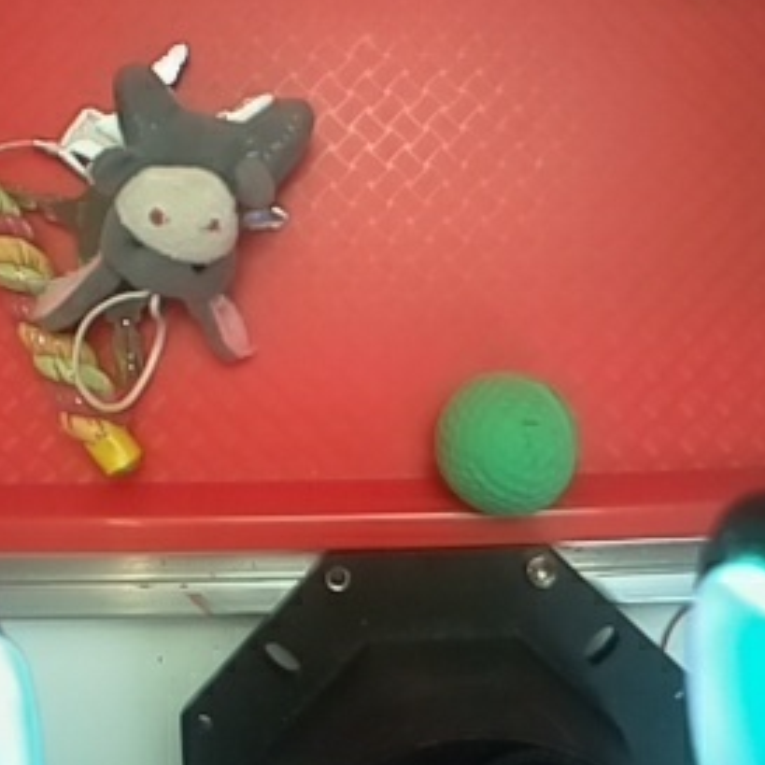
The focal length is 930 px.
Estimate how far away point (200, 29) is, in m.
0.29
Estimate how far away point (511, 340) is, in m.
0.29
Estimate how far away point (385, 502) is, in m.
0.27
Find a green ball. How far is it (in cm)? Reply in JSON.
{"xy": [505, 438], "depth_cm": 25.6}
